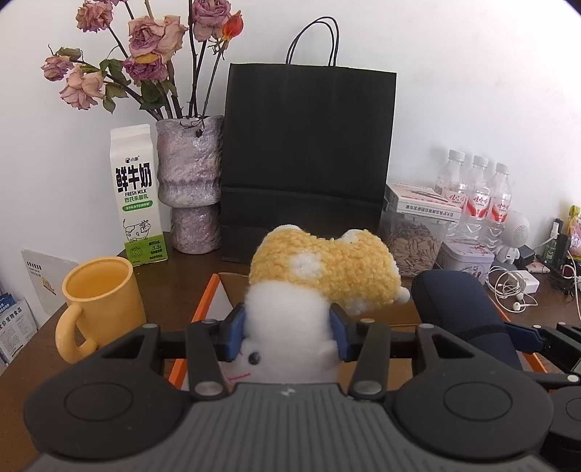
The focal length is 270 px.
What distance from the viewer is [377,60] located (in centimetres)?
39.6

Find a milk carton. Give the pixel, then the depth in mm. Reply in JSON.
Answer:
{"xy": [136, 192], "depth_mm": 373}

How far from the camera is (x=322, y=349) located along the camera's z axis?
0.122 meters

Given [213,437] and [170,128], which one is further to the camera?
[170,128]

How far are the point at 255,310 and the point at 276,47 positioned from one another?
47.3 cm

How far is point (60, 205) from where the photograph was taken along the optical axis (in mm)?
584

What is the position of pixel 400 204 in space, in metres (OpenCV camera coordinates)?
(0.148, -0.051, 0.337)

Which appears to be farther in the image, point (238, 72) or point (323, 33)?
point (323, 33)

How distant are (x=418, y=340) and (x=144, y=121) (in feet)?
1.974

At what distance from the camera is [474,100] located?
39.6 centimetres

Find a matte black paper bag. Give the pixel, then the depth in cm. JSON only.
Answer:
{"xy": [309, 160], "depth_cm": 38.6}

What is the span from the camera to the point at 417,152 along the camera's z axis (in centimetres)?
46.0

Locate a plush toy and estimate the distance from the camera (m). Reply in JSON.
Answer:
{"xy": [320, 276], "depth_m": 0.152}

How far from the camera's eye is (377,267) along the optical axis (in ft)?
0.535

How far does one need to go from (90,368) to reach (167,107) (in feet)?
1.366

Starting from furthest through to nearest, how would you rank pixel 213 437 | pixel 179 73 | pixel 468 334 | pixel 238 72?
1. pixel 179 73
2. pixel 238 72
3. pixel 468 334
4. pixel 213 437

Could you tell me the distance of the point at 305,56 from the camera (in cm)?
39.8

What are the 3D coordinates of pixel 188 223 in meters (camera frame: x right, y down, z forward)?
(-0.175, -0.033, 0.449)

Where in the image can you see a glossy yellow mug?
[102, 294]

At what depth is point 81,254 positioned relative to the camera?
0.645 metres

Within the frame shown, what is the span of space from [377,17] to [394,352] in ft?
1.800
